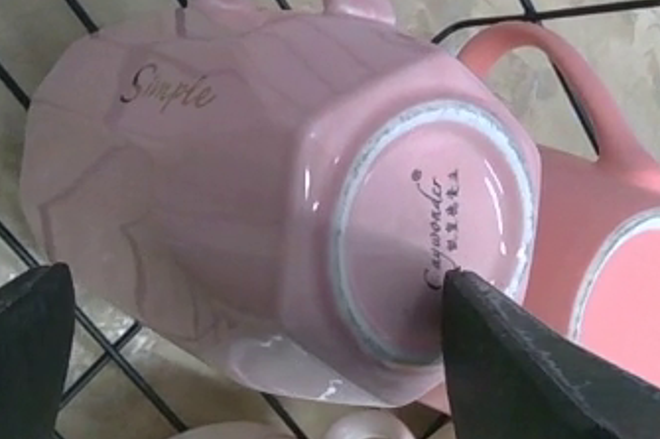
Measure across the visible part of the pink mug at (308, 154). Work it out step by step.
Real size: about 7.3 cm
Endpoints: (156, 329), (411, 37)
Size in the image = sqrt((411 - 156)^2 + (329 - 37)^2) = 388 px
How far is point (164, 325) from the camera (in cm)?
16.1
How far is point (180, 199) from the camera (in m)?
0.152
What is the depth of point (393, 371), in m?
0.144
